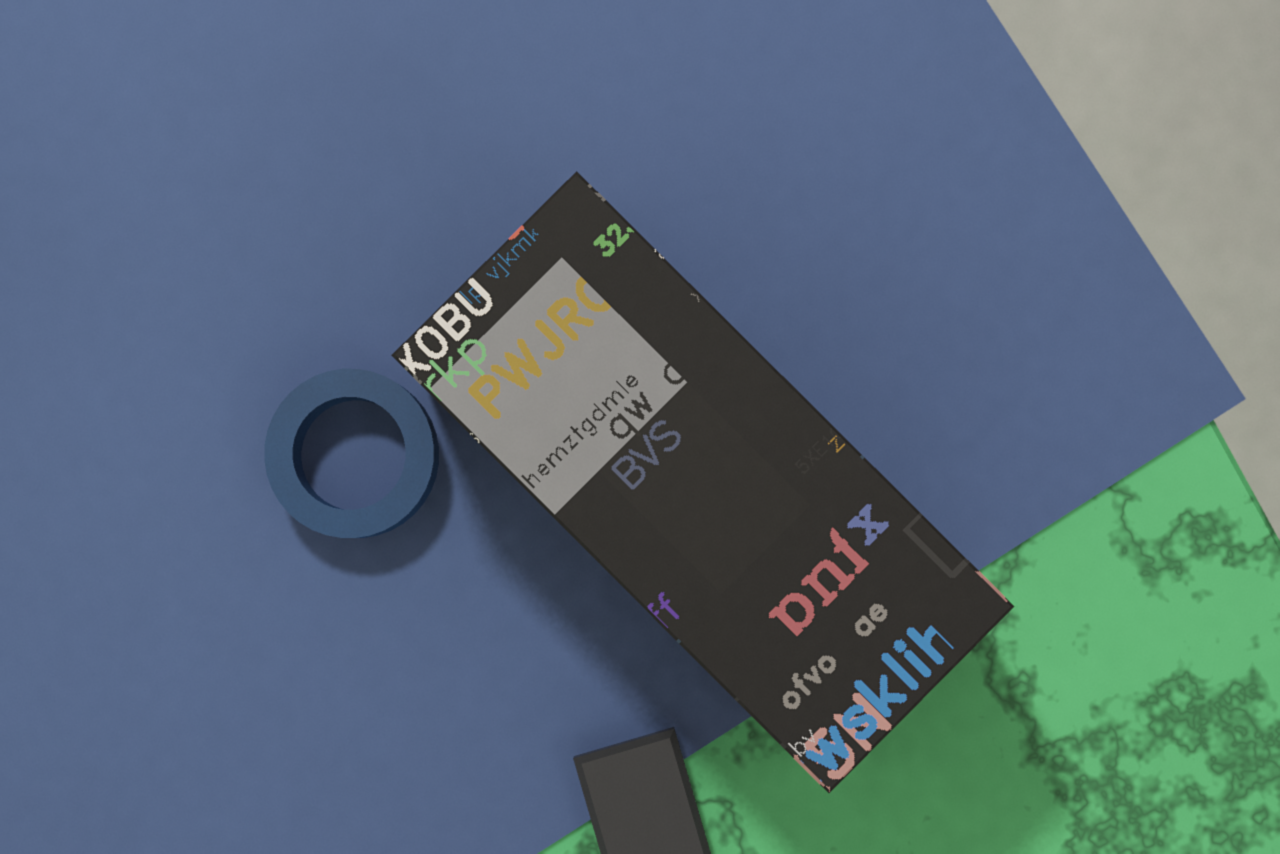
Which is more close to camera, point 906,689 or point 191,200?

point 906,689

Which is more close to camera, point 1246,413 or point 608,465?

point 608,465

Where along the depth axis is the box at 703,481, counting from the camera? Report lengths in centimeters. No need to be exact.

64 cm

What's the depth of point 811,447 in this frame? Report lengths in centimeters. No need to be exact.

64 cm

